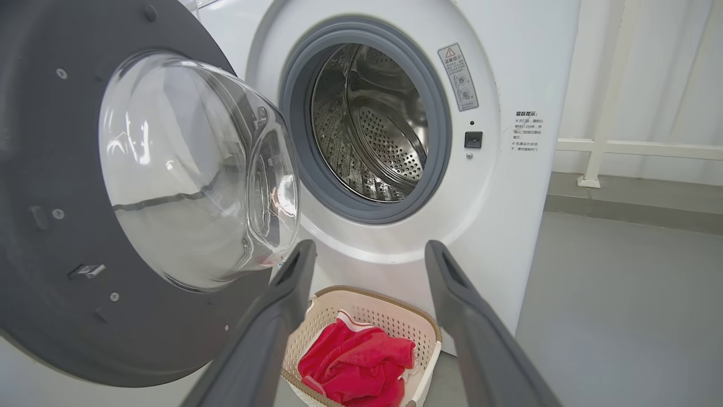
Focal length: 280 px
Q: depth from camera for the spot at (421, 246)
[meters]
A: approx. 0.499 meters
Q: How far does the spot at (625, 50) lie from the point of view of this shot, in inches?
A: approx. 31.0 inches
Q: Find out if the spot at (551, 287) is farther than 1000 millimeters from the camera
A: no
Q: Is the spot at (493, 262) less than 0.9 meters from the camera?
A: yes
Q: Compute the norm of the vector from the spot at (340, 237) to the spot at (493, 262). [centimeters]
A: approx. 30.8 centimeters
